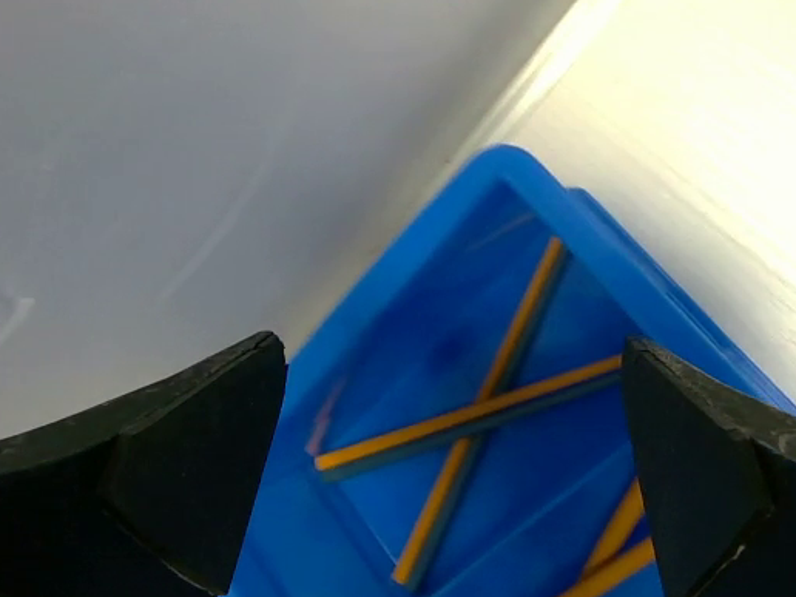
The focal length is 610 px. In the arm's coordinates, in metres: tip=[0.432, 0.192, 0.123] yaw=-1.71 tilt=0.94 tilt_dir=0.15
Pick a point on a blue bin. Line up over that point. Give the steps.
Blue bin: at (406, 347)
Spot straight below the gripper: (556, 321)
Offset right in the image ≈ -0.058 m
Offset up in the image ≈ -0.010 m
Image right, in the arm's axes = (cos(yaw), sin(yaw)) = (cos(-1.71), sin(-1.71)) = (-0.139, -0.990)
Image up, in the arm's axes = (-sin(yaw), cos(yaw)) = (0.990, -0.139)
Move = offset right * image right + offset up * image up = -0.058 * (-0.139, -0.990) + (-0.010) * (0.990, -0.139) = (-0.002, 0.059) m
New position = tip + move = (0.432, 0.192) + (-0.002, 0.059) = (0.430, 0.251) m
Distance to move = sqrt((-0.002)^2 + 0.059^2) = 0.059 m
Lined up already (within 0.02 m)? 0.059 >= 0.02, so no
